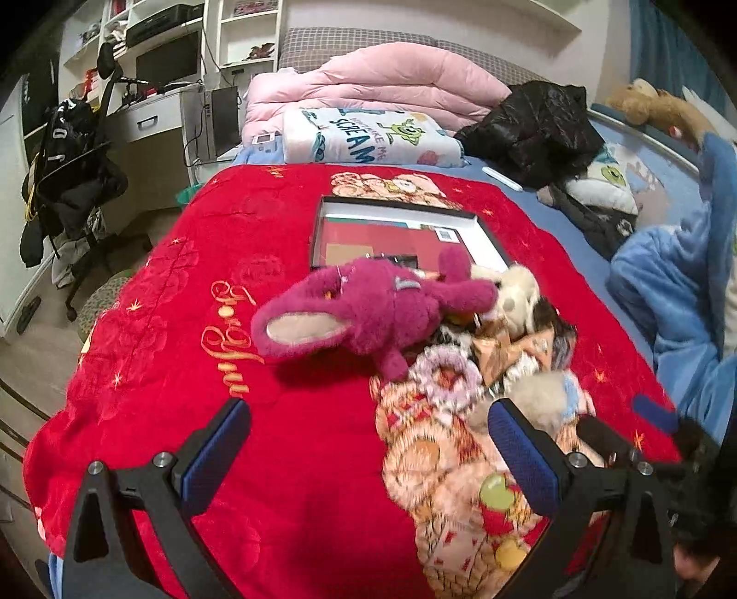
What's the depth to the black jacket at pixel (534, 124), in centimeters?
73 cm
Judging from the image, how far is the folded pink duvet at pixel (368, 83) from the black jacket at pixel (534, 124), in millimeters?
677 mm
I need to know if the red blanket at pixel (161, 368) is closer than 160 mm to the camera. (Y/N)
N
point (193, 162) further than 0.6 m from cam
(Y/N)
Y
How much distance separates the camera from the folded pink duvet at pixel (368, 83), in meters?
0.87 m
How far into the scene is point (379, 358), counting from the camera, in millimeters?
261 mm
